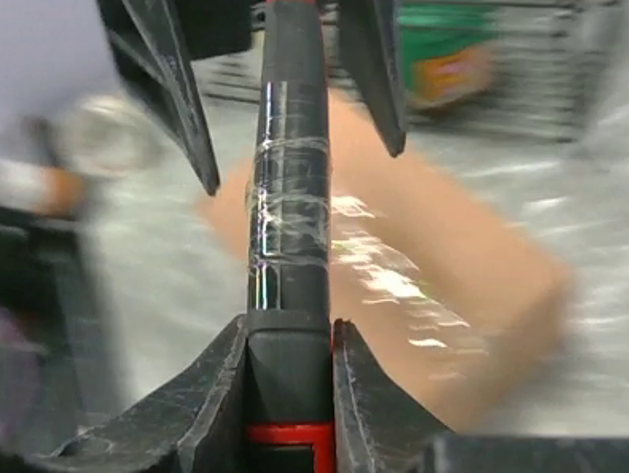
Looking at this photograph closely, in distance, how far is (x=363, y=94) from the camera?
0.815 ft

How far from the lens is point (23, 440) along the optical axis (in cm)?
61.0

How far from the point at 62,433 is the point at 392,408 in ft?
1.936

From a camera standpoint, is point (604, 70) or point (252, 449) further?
point (604, 70)

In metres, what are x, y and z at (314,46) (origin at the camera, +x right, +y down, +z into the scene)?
(0.000, -0.049, 0.163)

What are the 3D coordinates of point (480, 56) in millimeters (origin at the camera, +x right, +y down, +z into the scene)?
(147, -159, 557)

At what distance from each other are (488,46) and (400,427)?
0.530 metres

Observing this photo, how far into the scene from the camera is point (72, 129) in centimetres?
71.2

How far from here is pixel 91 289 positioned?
68.4 centimetres

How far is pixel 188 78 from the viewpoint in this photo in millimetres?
210

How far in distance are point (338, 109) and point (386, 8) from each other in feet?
1.024

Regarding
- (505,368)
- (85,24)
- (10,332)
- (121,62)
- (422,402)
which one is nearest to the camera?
(121,62)

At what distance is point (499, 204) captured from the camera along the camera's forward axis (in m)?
0.551

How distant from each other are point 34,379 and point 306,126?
603mm

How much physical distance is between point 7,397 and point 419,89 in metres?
0.519

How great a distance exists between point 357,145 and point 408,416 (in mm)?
429

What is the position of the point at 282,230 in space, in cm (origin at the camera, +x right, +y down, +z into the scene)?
(-0.7, -0.1, 13.3)

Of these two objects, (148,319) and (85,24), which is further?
(85,24)

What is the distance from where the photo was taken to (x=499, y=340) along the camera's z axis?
393 mm

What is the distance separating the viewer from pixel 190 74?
0.211 metres

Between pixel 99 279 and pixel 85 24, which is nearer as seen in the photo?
pixel 99 279

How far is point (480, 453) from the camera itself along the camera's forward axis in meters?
0.038

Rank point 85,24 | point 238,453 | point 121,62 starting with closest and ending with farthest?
point 238,453 → point 121,62 → point 85,24
